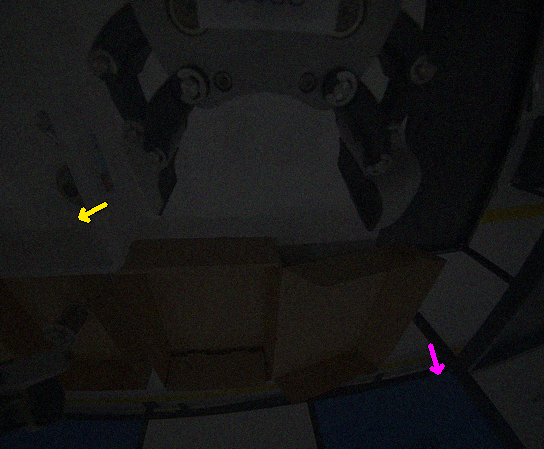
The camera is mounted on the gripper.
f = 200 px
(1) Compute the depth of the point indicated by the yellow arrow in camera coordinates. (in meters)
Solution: Approximately 0.27 m.
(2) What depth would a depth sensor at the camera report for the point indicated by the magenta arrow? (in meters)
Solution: It's about 1.77 m away.
